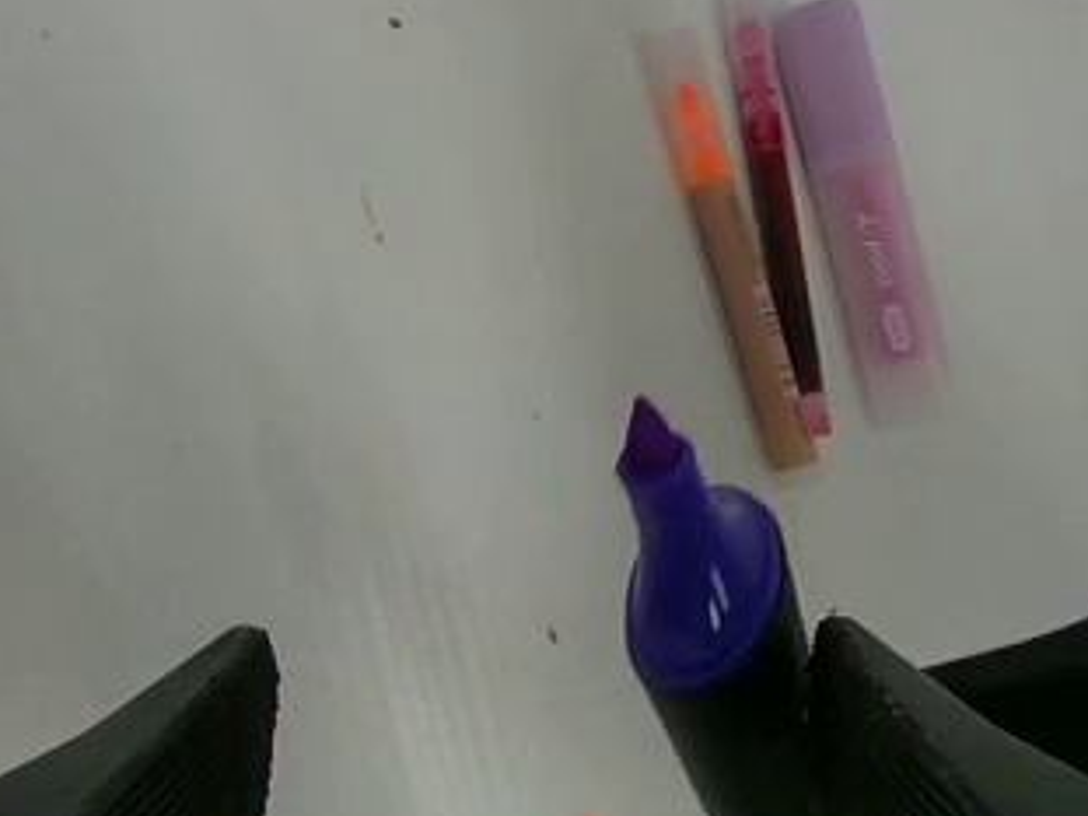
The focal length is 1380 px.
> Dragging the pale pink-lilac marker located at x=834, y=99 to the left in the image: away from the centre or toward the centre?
Toward the centre
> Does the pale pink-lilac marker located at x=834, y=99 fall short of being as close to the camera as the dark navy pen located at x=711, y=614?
Yes
